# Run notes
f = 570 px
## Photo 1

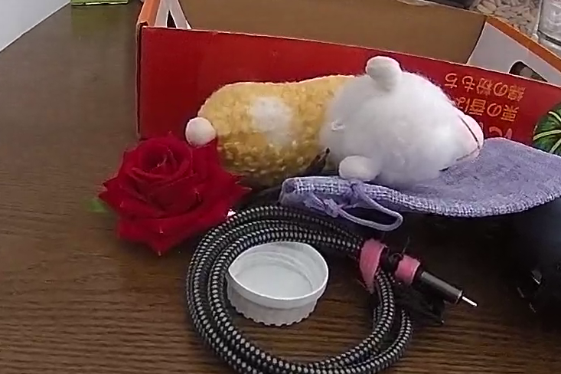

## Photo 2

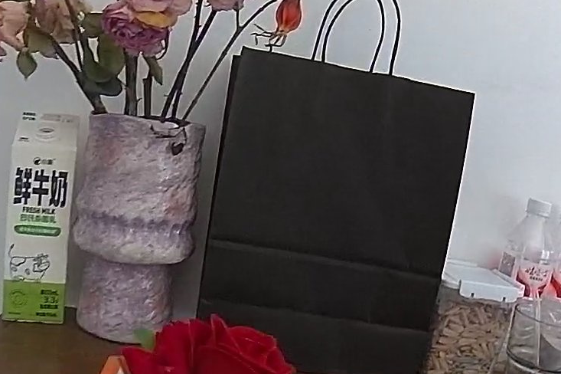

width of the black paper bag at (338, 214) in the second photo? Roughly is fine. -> Maybe 26 centimetres.
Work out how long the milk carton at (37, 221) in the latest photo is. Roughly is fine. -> My estimate is 23 centimetres.
